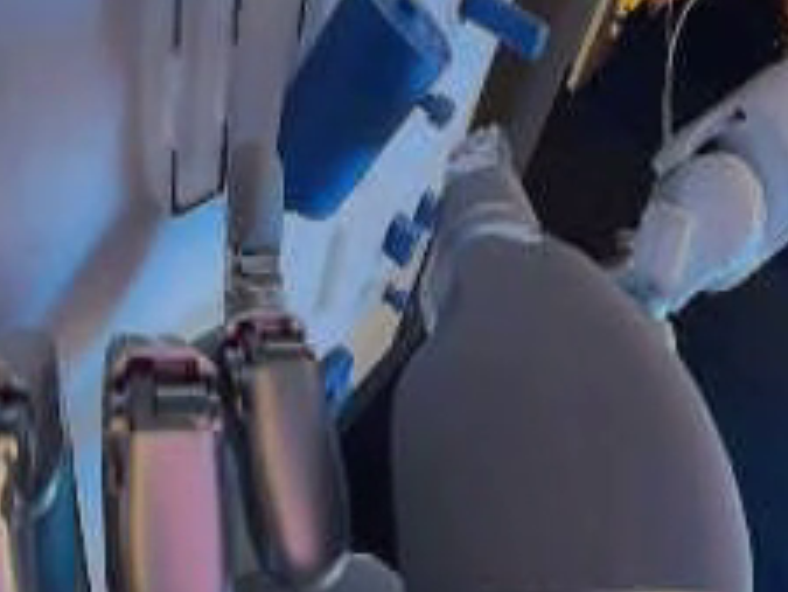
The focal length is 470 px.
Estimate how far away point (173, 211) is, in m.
0.122
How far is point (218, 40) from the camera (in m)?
0.104
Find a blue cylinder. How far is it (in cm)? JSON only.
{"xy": [379, 54], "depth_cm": 11.3}
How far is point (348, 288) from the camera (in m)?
0.290
